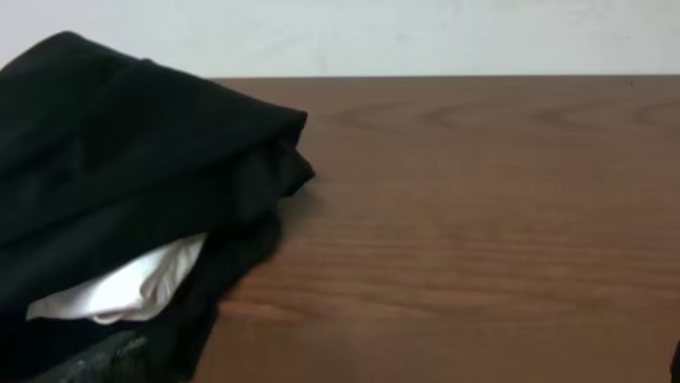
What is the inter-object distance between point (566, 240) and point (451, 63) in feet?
0.950

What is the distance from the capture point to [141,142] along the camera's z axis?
320 mm

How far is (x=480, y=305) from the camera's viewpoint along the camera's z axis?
321 mm

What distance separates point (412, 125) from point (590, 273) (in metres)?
0.230

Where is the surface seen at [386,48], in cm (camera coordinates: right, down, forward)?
(5.1, -15.5, 59.1)

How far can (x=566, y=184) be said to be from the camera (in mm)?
417

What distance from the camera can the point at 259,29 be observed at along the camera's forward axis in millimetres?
600

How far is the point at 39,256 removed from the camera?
0.246 meters

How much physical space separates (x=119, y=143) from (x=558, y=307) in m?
0.265

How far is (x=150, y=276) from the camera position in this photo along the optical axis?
27.1cm

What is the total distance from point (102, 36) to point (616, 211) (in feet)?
1.811

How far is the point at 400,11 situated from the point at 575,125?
21.5cm

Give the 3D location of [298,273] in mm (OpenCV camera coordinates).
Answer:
(-25, 51, 359)

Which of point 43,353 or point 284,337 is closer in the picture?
point 43,353

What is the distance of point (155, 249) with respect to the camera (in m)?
0.281

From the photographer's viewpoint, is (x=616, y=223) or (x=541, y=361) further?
(x=616, y=223)

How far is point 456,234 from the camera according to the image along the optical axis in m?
0.378

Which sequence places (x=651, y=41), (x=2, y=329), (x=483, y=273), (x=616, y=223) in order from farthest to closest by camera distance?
(x=651, y=41)
(x=616, y=223)
(x=483, y=273)
(x=2, y=329)

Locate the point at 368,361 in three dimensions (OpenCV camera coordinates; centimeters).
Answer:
(1.6, 9.0, 29.7)

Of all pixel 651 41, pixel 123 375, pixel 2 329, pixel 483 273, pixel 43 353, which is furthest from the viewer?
pixel 651 41

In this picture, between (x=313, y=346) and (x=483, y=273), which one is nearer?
(x=313, y=346)

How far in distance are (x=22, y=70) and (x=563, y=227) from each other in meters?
0.360

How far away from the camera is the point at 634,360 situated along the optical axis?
0.279 m
